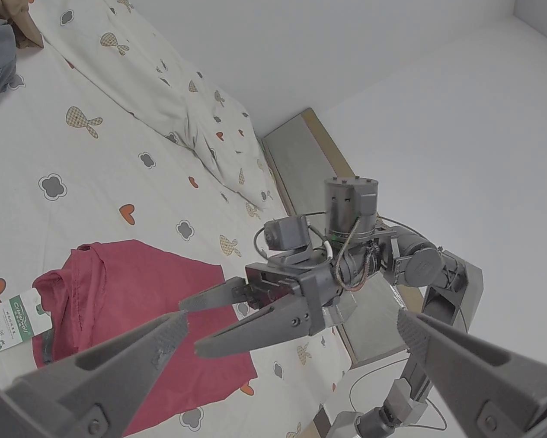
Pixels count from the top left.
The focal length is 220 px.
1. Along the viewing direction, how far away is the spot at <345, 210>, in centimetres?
I'd estimate 22 cm.
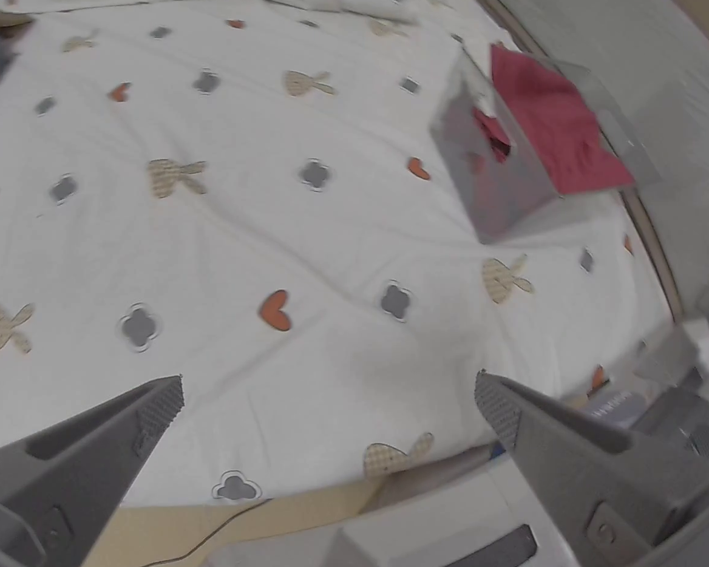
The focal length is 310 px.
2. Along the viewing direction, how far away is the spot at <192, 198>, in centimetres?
I'd estimate 34 cm.
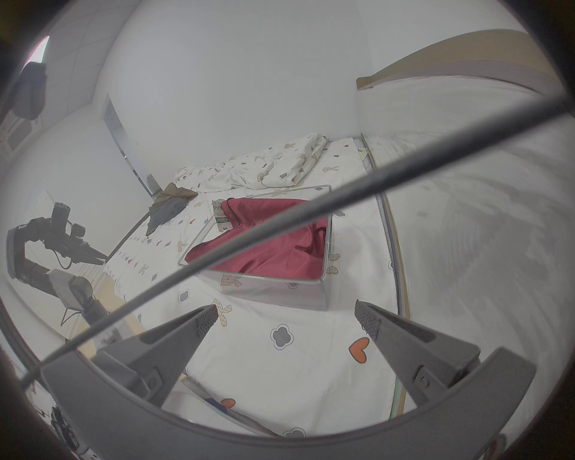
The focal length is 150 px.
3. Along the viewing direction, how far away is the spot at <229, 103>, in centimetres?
I'd estimate 101 cm.
